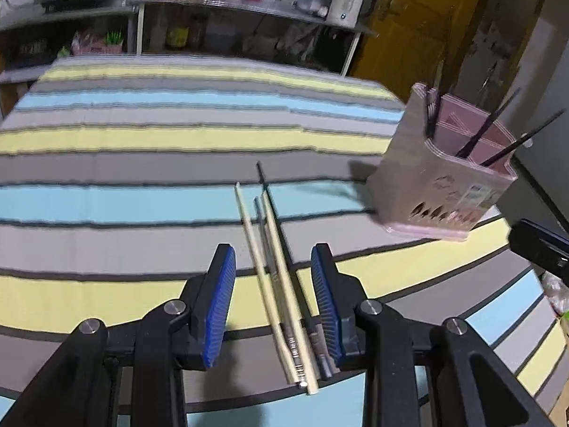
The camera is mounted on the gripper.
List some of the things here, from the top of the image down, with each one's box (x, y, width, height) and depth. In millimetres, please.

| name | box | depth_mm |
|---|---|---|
| pink plastic utensil holder | [367, 84, 150, 157] | 263 |
| wooden chopstick | [234, 182, 65, 202] | 213 |
| wooden chopstick | [262, 190, 56, 204] | 177 |

